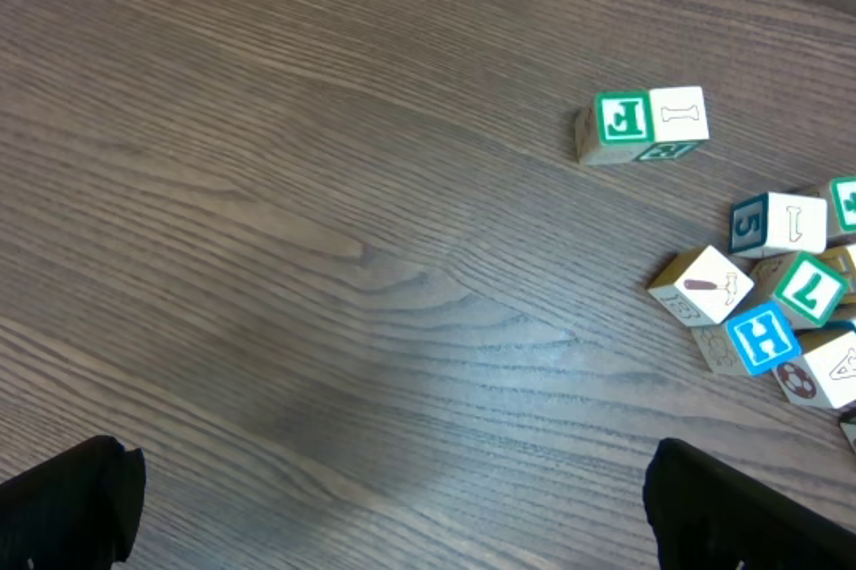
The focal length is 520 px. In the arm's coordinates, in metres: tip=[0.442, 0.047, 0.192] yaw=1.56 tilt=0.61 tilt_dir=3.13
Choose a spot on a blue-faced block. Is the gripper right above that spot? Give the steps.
Blue-faced block: pixel (761, 333)
Going straight down, the gripper lands at: (370, 400)
Offset right in the image ≈ 0.200 m
Offset up in the image ≈ 0.038 m
Image right, in the arm's axes = (cos(yaw), sin(yaw)) = (cos(1.56), sin(1.56)) = (0.011, 1.000)
Image up, in the arm's axes = (-sin(yaw), cos(yaw)) = (-1.000, 0.011)
Move = offset right · image right + offset up · image up = 0.200 · (0.011, 1.000) + 0.038 · (-1.000, 0.011) = (-0.036, 0.200) m
New position = tip + move = (0.442, 0.047) + (-0.036, 0.200) = (0.406, 0.247) m
Length of the move = √((-0.036)² + 0.200²) = 0.203 m
Lined up (within 0.02 m)? 0.203 ≥ 0.02, so no
